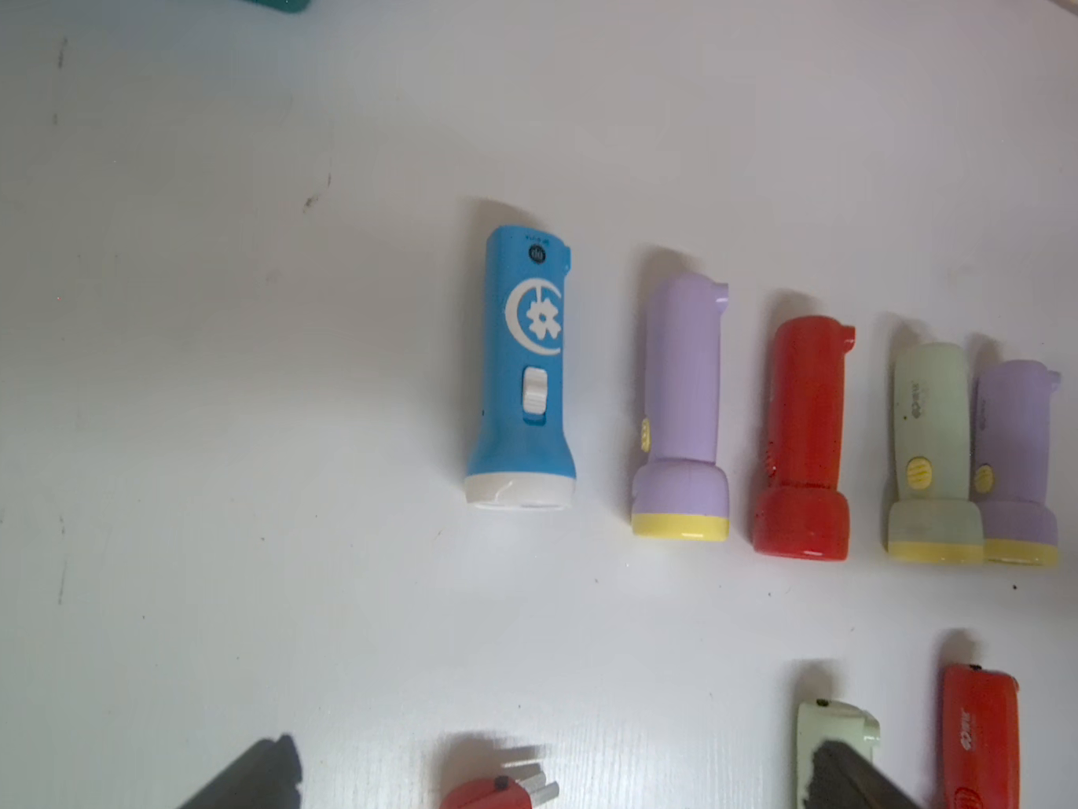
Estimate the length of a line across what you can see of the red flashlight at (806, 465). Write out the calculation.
True size ≈ 12.0 cm
Endpoints: (799, 557), (819, 316)
Apparent size = √((819 − 799)² + (557 − 316)²) = 242 px
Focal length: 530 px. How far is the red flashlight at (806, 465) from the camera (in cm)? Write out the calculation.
Distance from the camera = focal length × true size / apparent size = 530 × 12.0 / 242 = 26.3 cm
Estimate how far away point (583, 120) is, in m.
0.273
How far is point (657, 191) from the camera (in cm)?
28.6
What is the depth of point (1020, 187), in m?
0.385
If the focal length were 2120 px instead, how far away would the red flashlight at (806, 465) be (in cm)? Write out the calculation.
Distance from the camera = focal length × true size / apparent size = 2120 × 12.0 / 242 = 105.1 cm
